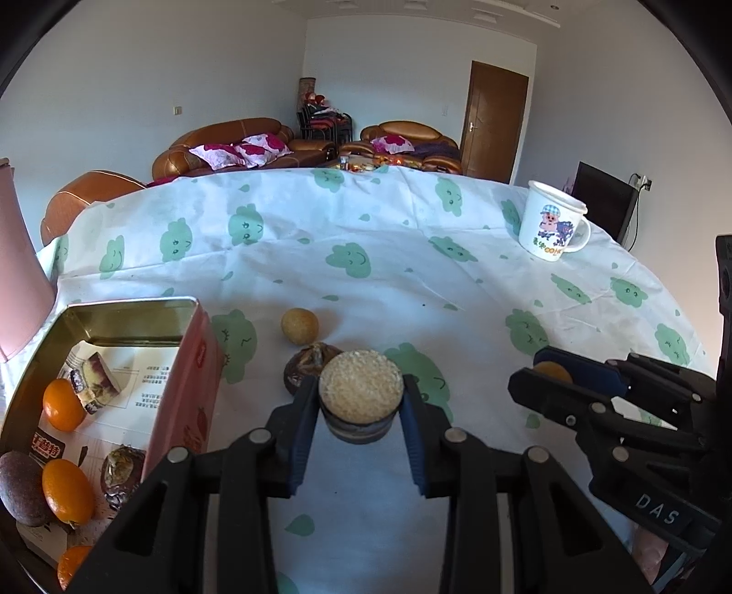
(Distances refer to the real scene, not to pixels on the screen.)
### Tell me how far it is between the spot at (458, 351) and the spot at (348, 537). Tell me briefly.
They're about 0.14 m apart.

### Estimate how far the spot at (385, 518) lies from the spot at (281, 109) in the physical scene. Tell me briefly.
Around 4.38 m, point to point.

### Which one is farther, camera-wise: the spot at (348, 537) or the spot at (281, 109)? Tell me briefly.
The spot at (281, 109) is further.

### From the camera's viewpoint, is the spot at (385, 518) closer in than the spot at (392, 135)?
Yes.

### How far from the camera would you say the spot at (438, 119) is? Tell me briefly.
Roughly 3.29 m from the viewpoint.

### Is the spot at (458, 351) nearer to the point the photo was taken from than the spot at (358, 150)?
Yes.

